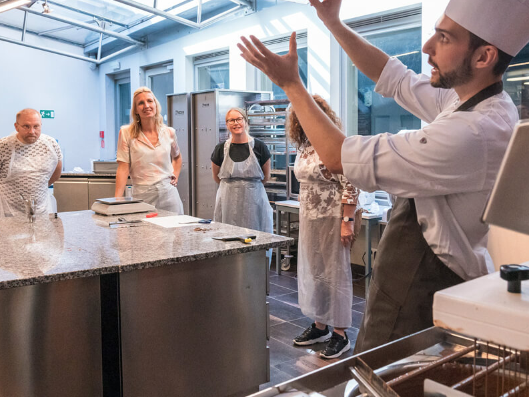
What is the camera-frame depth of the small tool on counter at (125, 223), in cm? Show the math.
Edge pixels: (108, 223), (142, 221)
Real size across the line of sight: about 18.2 cm
Size in pixels = sqrt((142 - 108)^2 + (223 - 221)^2) = 34 px
Focal length: about 510 px
Depth = focal length * real size / size in pixels = 510 * 18.2 / 34 = 273.0 cm
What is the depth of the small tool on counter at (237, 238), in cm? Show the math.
Edge pixels: (213, 239), (256, 237)
Real size across the line of sight: about 19.4 cm
Size in pixels = sqrt((256 - 213)^2 + (239 - 237)^2) = 43 px
Depth = focal length * real size / size in pixels = 510 * 19.4 / 43 = 230.1 cm
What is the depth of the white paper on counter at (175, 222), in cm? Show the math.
Edge pixels: (151, 223), (200, 218)
Real size across the line of sight: about 27.1 cm
Size in pixels = sqrt((200 - 151)^2 + (223 - 218)^2) = 49 px
Depth = focal length * real size / size in pixels = 510 * 27.1 / 49 = 282.1 cm
